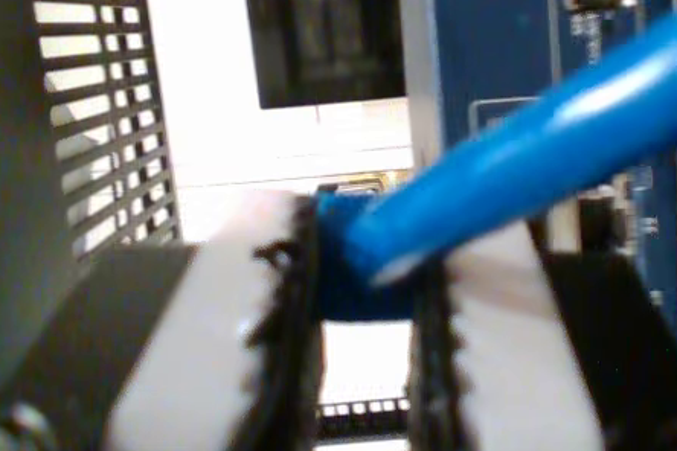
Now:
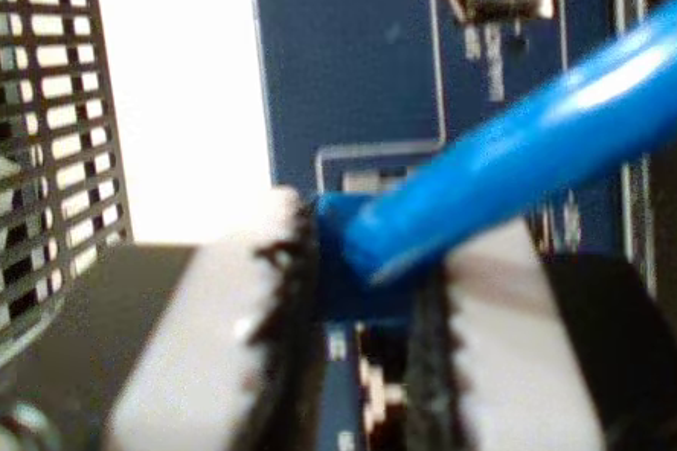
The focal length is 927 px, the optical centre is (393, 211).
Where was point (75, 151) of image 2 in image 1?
[132, 129]
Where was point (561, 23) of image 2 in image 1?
[638, 11]
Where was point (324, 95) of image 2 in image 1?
[475, 61]
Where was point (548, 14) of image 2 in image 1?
[629, 5]
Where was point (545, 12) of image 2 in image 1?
[627, 4]
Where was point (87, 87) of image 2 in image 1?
[136, 73]
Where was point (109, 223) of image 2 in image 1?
[156, 199]
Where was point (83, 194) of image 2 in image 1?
[139, 168]
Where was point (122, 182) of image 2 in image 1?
[169, 160]
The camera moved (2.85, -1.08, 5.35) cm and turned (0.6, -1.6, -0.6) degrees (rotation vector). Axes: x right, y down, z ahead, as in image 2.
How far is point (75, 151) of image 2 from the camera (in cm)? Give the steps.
Match in image 1: (132, 129)
Lens distortion: small
Without the rotation = (132, 129) rotated by (-0.6, 1.6, 0.6) degrees = (161, 137)
Shift in x = 161 - 75 = 86 px
Pixels from centre = 161 - 393 = -232 px
Depth = (focal length · move right - pixels from centre · move ahead) / shift = (927 · 2.85 - (-232) · 5.35) / 86 = (2641.95 - (-1241.2)) / 86 = 3883.15 / 86 = 45.2 cm
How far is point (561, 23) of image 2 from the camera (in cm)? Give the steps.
Match in image 1: (638, 11)
Lens distortion: small
Without the rotation = (638, 11) rotated by (-0.6, 1.6, 0.6) degrees = (667, 22)
Shift in x = 667 - 561 = 106 px
Pixels from centre = 667 - 393 = 274 px
Depth = (focal length · move right - pixels from centre · move ahead) / shift = (927 · 2.85 - 274 · 5.35) / 106 = (2641.95 - 1465.9) / 106 = 1176.05 / 106 = 11.1 cm
